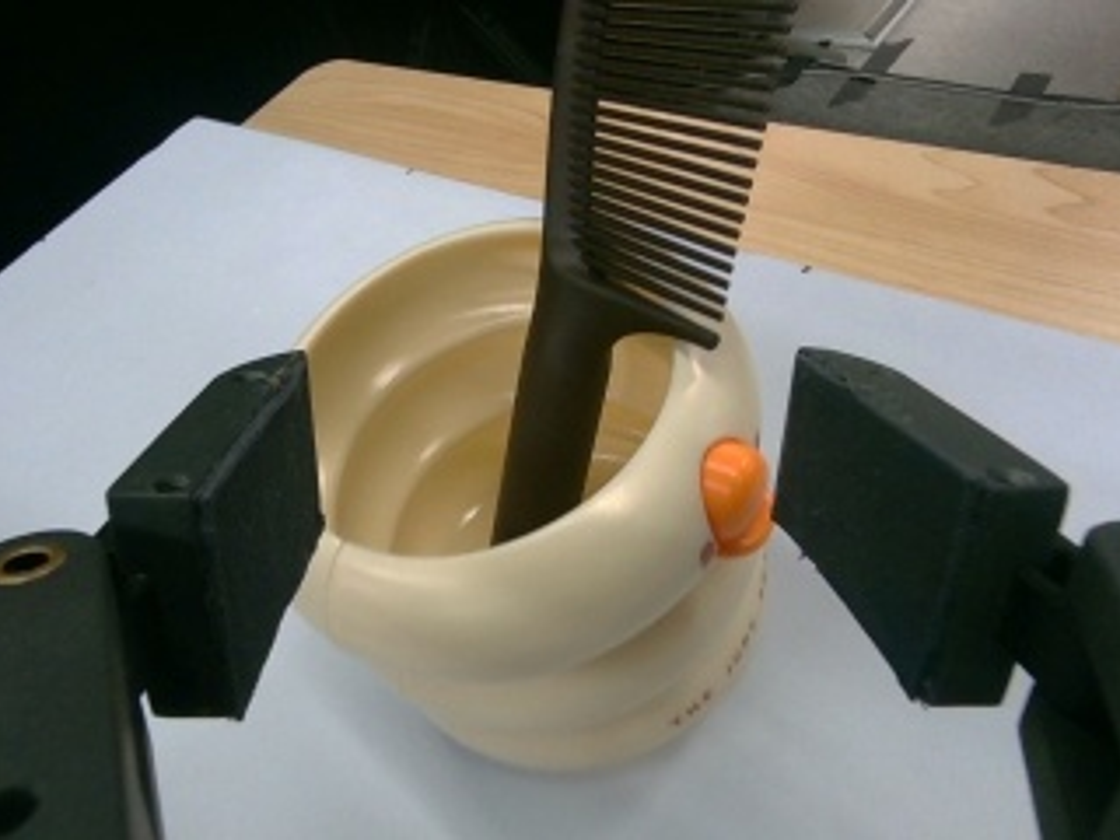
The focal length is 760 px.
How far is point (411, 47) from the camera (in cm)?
128.8
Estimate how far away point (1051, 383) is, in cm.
21.7
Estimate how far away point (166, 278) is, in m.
0.382
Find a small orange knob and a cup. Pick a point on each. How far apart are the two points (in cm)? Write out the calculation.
Small orange knob: pixel (733, 495), depth ≈ 12.3 cm
Cup: pixel (544, 614), depth ≈ 12.3 cm
Offset in the image plane ≈ 3.6 cm
Depth offset = 12.3 − 12.3 = 0.0 cm
Straight-line distance = √(offset in the image plane² + depth offset²) = √(3.6² + 0.0²) = 3.6 cm
